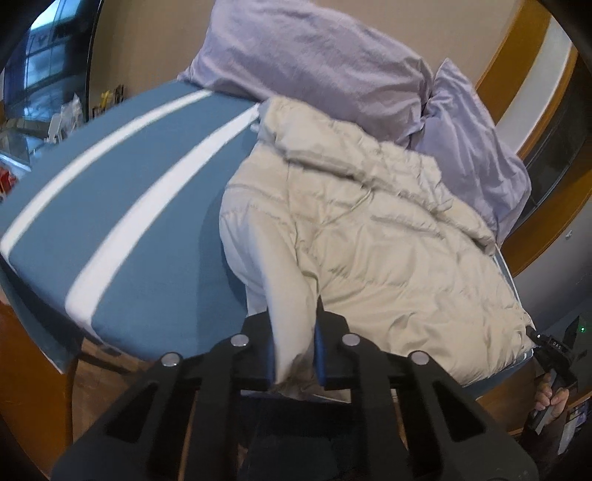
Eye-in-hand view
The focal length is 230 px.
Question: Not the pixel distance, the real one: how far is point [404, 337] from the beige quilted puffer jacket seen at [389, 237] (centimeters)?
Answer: about 10.1 centimeters

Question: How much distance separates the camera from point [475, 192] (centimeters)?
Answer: about 53.2 centimeters

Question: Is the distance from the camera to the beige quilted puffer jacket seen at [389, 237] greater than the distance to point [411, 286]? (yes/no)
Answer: yes

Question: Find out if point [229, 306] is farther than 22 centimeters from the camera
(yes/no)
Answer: no

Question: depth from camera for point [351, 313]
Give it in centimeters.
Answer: about 14.7 centimeters

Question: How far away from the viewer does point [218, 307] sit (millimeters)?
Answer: about 148 millimeters

